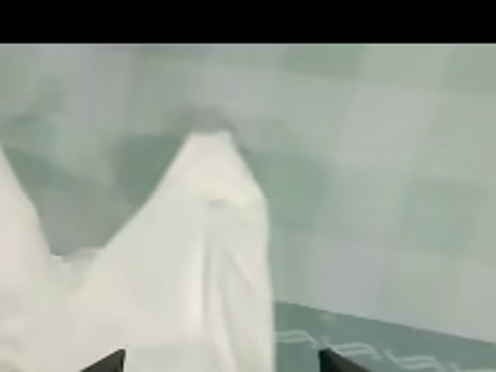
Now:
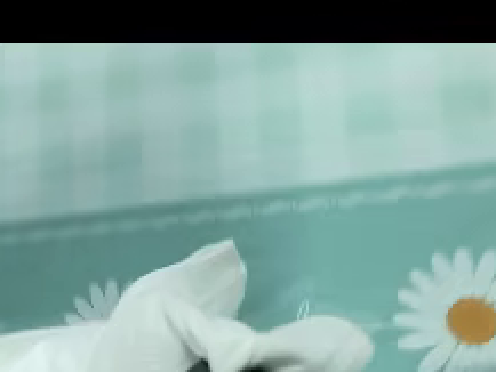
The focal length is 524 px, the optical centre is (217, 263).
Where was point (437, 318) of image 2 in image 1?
out of view
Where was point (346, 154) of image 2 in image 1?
[366, 275]
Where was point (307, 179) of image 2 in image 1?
[294, 297]
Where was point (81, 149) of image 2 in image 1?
out of view
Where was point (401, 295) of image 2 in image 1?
out of view
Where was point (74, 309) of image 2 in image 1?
out of view
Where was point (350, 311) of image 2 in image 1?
out of view
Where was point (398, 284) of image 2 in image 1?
out of view
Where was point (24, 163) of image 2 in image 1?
out of view
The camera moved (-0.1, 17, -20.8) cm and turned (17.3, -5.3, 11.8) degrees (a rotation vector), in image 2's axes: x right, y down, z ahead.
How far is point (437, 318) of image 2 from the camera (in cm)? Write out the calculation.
Match in image 1: out of view, so can't triangulate
Estimated depth ≈ 42.9 cm
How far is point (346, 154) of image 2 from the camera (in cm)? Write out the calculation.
Match in image 1: (366, 275)
Lens distortion: small
Without the rotation = (366, 275) rotated by (-17.3, 5.3, -11.8) degrees = (445, 402)
Parallax in y = 402 − 154 = 248 px
Pixels from centre = 402 − 263 = 139 px
Depth = (focal length × move down − pixels from centre × move ahead) / parallax = (524 × 17 − 139 × (-20.8)) / 248 = (8908 − (-2891.2)) / 248 = 11799.2 / 248 = 47.6 cm
